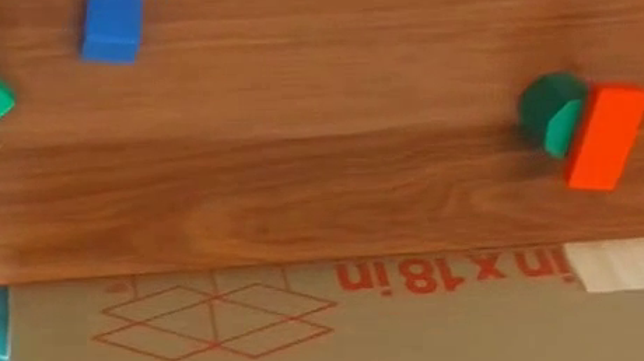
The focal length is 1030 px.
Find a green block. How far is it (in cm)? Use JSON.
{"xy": [553, 97], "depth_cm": 58.0}
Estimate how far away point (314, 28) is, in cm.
56.8
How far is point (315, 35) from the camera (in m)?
0.570
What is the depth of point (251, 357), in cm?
62.3
